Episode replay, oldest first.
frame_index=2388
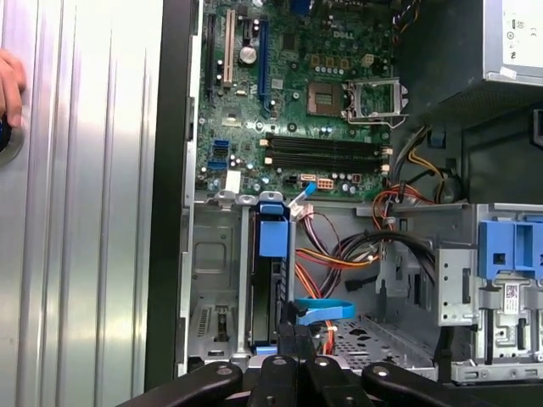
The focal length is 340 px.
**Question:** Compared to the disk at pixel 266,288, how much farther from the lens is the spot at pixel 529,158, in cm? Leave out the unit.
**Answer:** 9.0

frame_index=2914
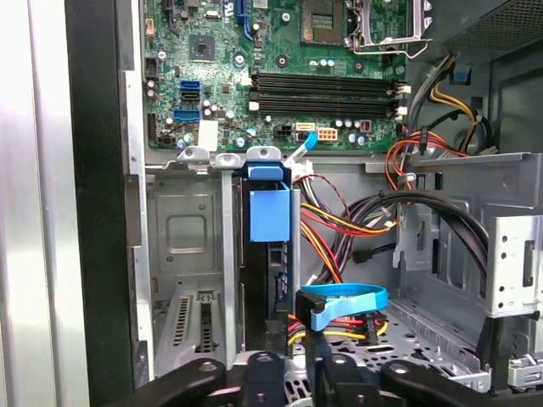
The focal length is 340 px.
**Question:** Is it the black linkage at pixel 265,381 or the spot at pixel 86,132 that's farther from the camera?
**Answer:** spot at pixel 86,132

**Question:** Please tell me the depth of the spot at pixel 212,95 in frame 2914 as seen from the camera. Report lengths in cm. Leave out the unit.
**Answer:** 29.3

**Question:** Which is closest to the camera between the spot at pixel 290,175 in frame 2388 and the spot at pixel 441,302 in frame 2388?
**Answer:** spot at pixel 441,302 in frame 2388

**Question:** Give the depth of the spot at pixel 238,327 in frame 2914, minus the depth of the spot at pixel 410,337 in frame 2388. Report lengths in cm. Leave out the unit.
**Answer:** -17.8

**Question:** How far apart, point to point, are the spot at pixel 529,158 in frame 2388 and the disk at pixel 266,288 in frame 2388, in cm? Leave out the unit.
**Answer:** 30.4

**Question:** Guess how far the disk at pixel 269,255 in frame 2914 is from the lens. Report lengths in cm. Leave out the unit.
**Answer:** 17.6

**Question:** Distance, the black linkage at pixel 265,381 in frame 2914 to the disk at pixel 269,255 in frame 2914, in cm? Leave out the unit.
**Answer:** 8.4

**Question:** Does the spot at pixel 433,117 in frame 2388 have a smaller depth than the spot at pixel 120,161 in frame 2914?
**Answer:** no

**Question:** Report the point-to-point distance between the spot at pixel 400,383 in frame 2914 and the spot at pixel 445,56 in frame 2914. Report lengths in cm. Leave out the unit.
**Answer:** 32.8

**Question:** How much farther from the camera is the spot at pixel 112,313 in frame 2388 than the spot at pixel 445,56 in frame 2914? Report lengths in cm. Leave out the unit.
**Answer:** 5.6

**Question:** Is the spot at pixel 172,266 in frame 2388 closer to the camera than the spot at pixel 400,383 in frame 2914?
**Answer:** no

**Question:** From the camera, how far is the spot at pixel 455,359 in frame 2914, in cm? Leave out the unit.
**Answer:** 22.1

